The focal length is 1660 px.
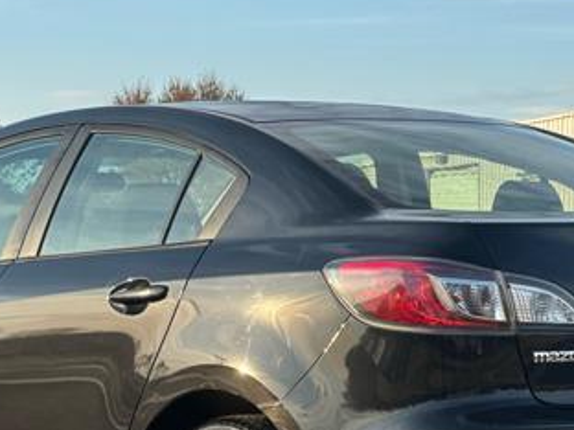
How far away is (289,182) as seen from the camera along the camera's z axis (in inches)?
194

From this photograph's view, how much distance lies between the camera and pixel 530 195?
5.12 m

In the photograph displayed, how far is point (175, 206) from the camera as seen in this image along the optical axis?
519cm

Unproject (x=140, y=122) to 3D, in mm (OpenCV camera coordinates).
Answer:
(-484, -308, 5480)

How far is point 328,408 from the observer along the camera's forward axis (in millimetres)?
4484

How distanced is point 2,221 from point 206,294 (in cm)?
114

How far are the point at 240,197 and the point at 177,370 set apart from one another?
1.87 feet

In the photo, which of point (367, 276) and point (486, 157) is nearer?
point (367, 276)

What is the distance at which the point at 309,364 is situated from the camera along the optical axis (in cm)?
453

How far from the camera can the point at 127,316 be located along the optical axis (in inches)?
198

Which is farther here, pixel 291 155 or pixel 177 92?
pixel 177 92

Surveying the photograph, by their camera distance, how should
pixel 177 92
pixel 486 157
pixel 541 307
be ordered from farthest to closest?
pixel 177 92, pixel 486 157, pixel 541 307

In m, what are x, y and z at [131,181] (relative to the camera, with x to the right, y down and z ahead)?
(-0.51, -0.11, 5.38)

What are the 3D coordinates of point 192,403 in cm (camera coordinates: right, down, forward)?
(-28, 56, 490)

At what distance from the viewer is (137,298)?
16.4ft

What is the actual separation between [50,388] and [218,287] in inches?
28.9

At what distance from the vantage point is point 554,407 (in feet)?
14.5

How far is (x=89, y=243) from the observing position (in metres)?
5.36

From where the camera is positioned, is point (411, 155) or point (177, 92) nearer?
point (411, 155)

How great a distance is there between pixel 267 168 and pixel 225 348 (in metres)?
0.61

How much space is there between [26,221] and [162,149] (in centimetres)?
59

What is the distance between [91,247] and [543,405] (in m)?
1.66

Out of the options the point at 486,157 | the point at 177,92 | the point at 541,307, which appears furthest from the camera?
the point at 177,92
